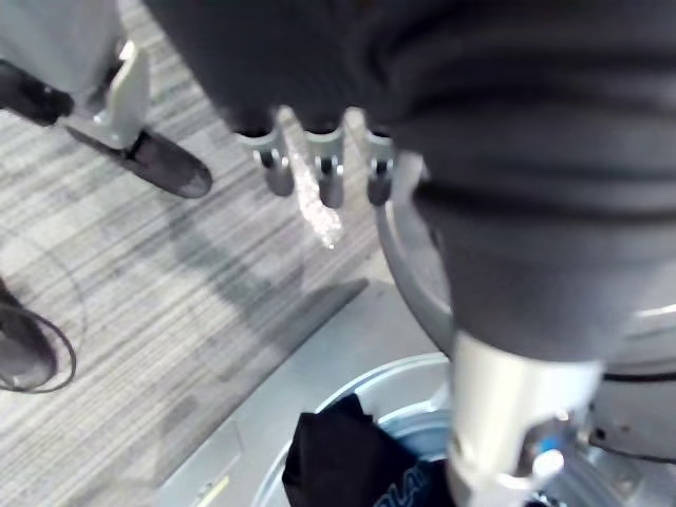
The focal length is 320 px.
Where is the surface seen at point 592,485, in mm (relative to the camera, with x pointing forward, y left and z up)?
(272, -213, -195)

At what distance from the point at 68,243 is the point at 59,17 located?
387 mm

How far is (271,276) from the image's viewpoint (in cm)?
59.5

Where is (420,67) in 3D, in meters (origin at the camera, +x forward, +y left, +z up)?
(0.052, -0.012, 0.031)

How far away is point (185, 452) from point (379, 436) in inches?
15.23

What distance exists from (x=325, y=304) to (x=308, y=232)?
15.5 centimetres

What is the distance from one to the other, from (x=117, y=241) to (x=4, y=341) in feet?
0.591

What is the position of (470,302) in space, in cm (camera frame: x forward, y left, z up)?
(6.1, -2.4, -0.8)

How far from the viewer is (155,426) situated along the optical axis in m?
0.535

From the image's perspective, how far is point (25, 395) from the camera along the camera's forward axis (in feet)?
1.457

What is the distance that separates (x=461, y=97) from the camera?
0.161ft

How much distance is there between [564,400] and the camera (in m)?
0.061

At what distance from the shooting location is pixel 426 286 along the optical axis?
1.076ft

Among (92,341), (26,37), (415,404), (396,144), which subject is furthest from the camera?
(92,341)

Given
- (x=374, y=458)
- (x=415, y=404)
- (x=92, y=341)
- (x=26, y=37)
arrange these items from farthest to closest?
(x=92, y=341)
(x=415, y=404)
(x=374, y=458)
(x=26, y=37)

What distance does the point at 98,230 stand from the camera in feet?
1.501

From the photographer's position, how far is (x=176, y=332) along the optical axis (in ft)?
1.733

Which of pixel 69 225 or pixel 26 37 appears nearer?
pixel 26 37

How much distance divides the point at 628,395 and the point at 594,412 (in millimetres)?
37

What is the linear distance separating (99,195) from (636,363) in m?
0.629

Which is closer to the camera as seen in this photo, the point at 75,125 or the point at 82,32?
the point at 82,32

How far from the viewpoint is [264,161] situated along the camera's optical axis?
14.6cm
